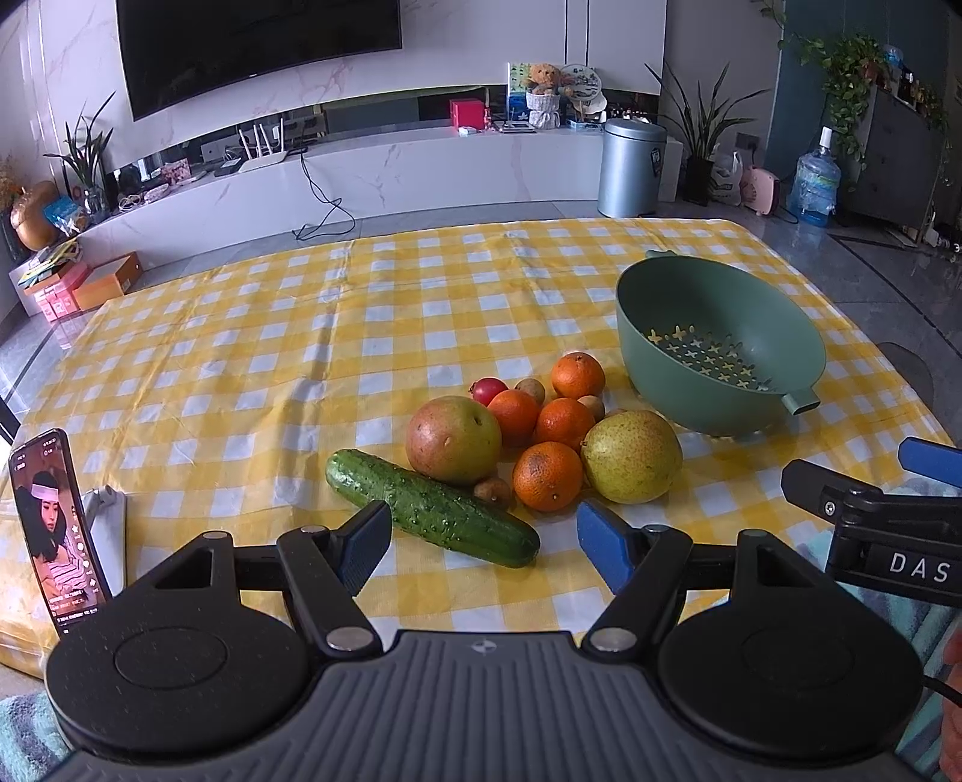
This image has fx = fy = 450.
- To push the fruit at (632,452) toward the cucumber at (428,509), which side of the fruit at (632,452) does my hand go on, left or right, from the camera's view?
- Right.
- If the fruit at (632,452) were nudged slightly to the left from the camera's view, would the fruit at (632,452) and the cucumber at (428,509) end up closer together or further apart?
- Closer together.
